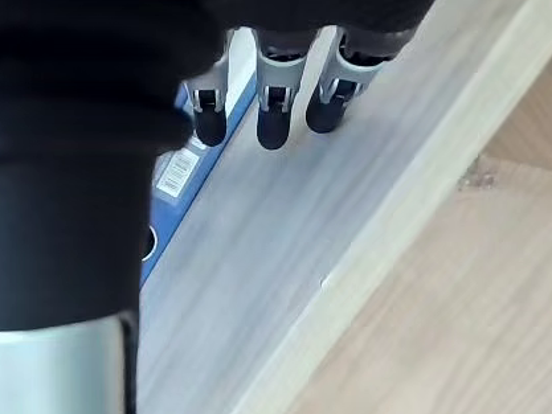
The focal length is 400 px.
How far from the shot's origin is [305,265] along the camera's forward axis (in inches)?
6.11

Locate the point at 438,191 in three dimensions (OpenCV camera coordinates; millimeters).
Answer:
(57, -5, 153)

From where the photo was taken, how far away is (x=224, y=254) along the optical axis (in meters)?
0.193

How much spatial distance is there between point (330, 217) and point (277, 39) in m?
0.067

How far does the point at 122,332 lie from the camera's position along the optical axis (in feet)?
0.212

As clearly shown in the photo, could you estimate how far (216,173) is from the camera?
0.229m

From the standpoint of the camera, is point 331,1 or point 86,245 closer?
point 86,245

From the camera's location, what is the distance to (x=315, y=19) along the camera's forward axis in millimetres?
85

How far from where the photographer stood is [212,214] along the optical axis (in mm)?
212

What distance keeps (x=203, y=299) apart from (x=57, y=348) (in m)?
0.136

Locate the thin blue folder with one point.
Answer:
(170, 214)

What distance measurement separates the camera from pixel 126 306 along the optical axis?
0.065 meters

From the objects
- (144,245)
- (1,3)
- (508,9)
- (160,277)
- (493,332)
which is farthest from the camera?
(493,332)

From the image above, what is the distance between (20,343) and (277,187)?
0.140 m

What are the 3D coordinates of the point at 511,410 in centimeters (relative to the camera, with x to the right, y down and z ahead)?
(16.1, 14.2, 29.4)

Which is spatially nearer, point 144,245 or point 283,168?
point 144,245

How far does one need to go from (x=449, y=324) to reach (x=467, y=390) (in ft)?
0.155

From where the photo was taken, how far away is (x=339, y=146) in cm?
16.7

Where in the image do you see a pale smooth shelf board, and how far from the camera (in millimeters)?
(328, 207), 159 millimeters
